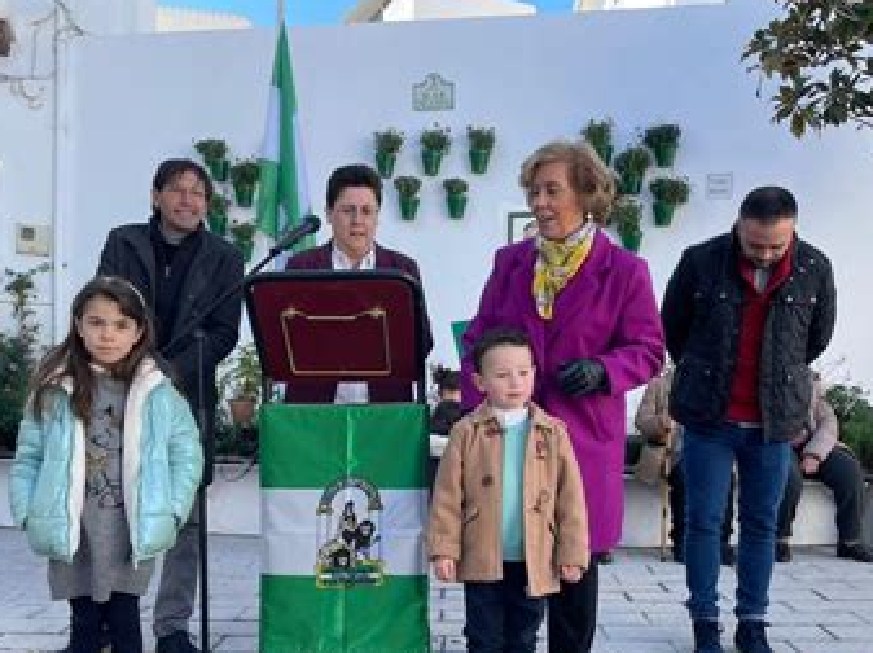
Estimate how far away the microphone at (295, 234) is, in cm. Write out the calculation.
Edges: (274, 254), (319, 217)
Actual span parallel to the image plane ≈ 18.8 cm
Span in the image = sqrt((319 - 274)^2 + (254 - 217)^2) = 58 px
Focal length ≈ 1010 px
Depth = focal length * actual span / span in the image = 1010 * 18.8 / 58 = 327.4 cm
